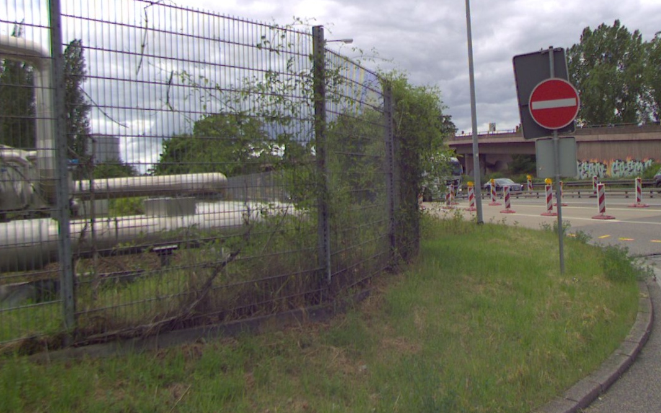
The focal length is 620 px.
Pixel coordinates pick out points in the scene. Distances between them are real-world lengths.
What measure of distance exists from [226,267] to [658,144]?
189 ft

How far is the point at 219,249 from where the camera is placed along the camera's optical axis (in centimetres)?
537

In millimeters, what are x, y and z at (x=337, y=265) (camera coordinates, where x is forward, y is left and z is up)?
(6285, -68, -575)

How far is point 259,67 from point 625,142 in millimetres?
60774

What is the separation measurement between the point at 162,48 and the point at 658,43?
82.8 m

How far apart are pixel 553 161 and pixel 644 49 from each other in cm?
2109

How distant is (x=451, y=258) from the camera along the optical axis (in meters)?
9.00

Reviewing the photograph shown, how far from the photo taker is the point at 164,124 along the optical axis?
15.8ft

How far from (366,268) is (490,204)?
98.0 ft

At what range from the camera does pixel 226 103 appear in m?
5.25

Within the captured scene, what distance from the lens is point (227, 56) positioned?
5.21 meters

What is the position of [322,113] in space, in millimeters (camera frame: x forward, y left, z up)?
(6060, 80, 890)

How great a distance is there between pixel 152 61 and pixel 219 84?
2.02 feet

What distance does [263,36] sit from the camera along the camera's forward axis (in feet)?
18.1

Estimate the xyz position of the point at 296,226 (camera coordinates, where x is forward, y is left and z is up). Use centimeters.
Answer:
(658, 36, -20)

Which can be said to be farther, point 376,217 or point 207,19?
point 376,217

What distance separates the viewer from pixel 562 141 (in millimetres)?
65800

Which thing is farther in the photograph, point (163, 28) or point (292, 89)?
point (292, 89)

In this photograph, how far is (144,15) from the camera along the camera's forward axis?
15.1ft

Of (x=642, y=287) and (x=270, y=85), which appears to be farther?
(x=642, y=287)

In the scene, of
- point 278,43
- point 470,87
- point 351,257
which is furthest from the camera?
point 470,87

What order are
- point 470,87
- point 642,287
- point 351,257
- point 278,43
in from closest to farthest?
point 278,43
point 351,257
point 642,287
point 470,87

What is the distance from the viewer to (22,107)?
164 inches
